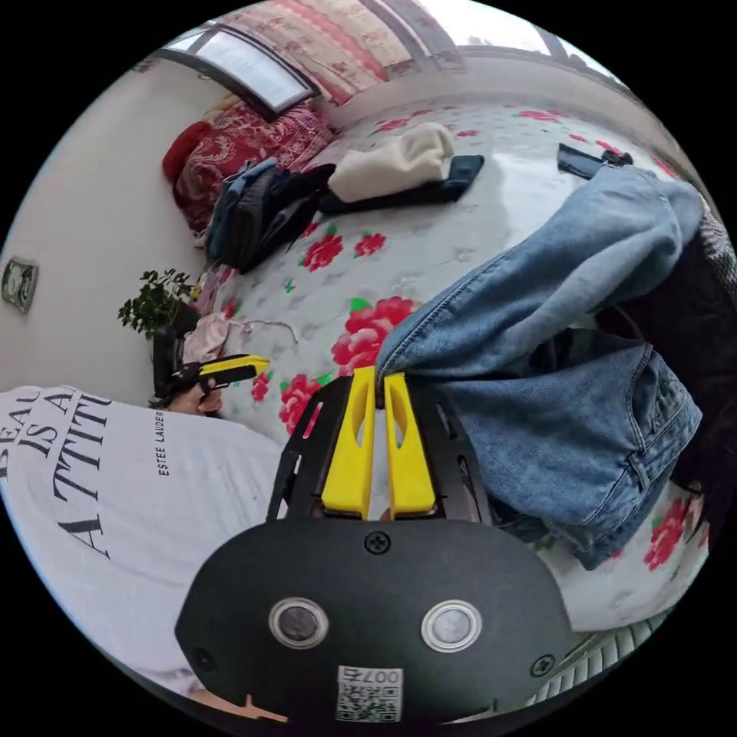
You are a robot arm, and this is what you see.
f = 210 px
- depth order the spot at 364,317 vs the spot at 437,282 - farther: the spot at 364,317
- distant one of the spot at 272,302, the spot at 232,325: the spot at 232,325
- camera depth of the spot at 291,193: 19.0 inches
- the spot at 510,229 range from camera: 11.0 inches
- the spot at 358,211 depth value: 18.9 inches
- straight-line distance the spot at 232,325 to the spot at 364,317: 21.2 inches
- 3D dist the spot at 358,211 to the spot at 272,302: 13.5 inches
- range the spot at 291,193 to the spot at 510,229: 23.7 inches
